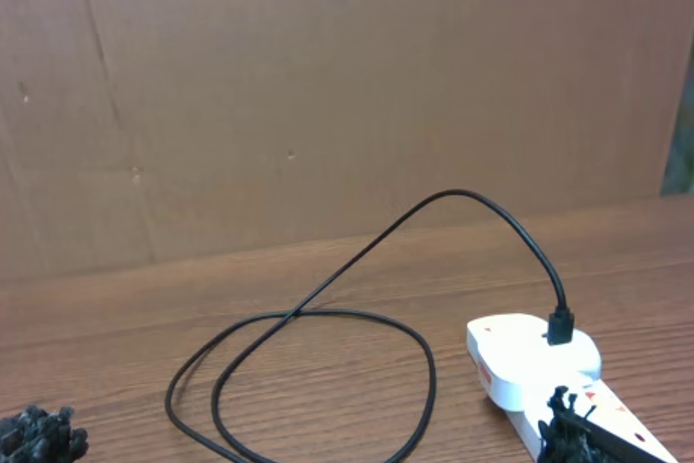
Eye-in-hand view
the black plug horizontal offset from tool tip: Right by 6 inches
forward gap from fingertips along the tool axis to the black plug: 7 inches
